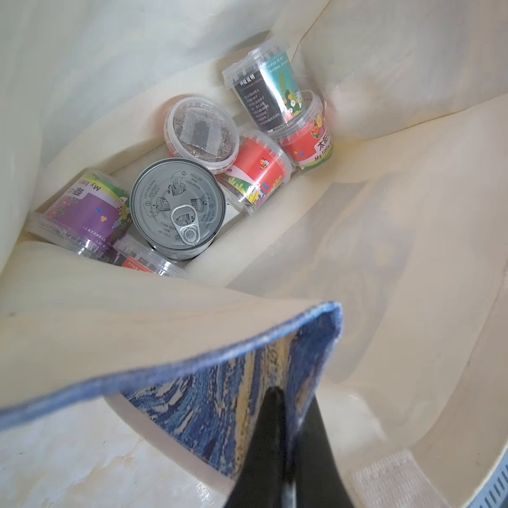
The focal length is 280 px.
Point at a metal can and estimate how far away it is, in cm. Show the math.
Position in the image: (177, 198)
Opposite edges: (144, 236), (213, 175)
Apparent size = √((213 − 144)² + (236 − 175)²) = 92 px
Real size ≈ 7.2 cm
Distance from the camera = focal length × real size / apparent size = 280 × 7.2 / 92 = 21.9 cm
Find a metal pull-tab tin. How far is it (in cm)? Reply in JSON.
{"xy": [189, 230], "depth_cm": 23.0}
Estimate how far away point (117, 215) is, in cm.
22.4
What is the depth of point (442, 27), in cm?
21.6
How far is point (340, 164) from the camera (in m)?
0.33
